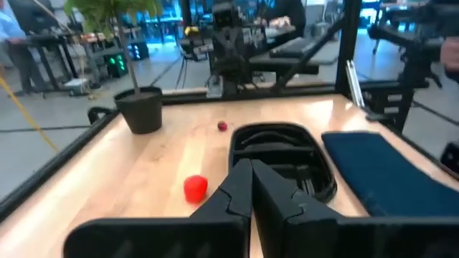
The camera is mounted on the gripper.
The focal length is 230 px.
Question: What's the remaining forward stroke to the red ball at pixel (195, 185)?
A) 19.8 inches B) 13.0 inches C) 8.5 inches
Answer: C)

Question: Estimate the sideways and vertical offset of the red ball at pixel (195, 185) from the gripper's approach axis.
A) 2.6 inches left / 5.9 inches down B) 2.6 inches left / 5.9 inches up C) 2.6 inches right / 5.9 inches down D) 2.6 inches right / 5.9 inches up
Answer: A)

